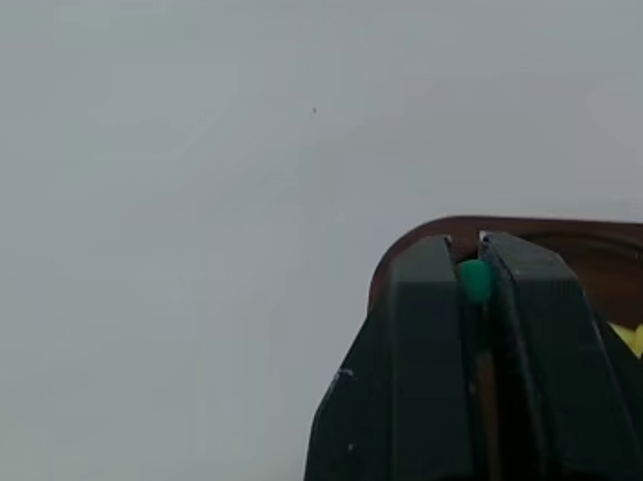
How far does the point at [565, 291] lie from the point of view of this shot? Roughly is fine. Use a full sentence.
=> From where the picture was taken, the point at [565, 291] is about 73 mm away.
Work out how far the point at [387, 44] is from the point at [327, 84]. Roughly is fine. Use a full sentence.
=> The actual distance between the point at [387, 44] and the point at [327, 84] is close to 26 mm.
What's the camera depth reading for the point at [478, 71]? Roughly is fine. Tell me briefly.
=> The point at [478, 71] is at a depth of 218 mm.
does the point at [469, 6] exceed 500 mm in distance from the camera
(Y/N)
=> N
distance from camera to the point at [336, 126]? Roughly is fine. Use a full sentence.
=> The point at [336, 126] appears at a camera distance of 206 mm.
